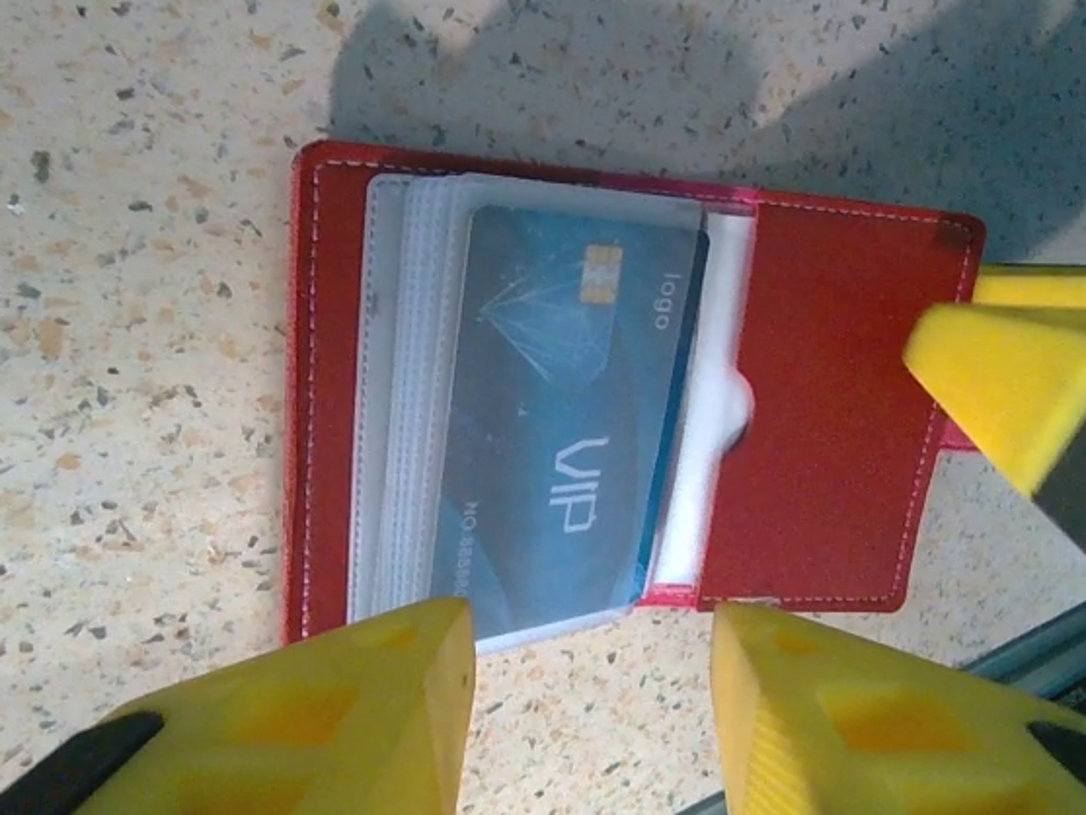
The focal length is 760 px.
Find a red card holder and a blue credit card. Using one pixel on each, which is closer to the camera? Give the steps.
Red card holder: at (821, 488), depth ≈ 19.0 cm
Blue credit card: at (578, 309), depth ≈ 14.2 cm
Comparison: 14.2 < 19.0
Closer to the camera: blue credit card
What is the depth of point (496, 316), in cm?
13.3
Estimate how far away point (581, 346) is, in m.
0.145
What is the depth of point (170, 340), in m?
0.120
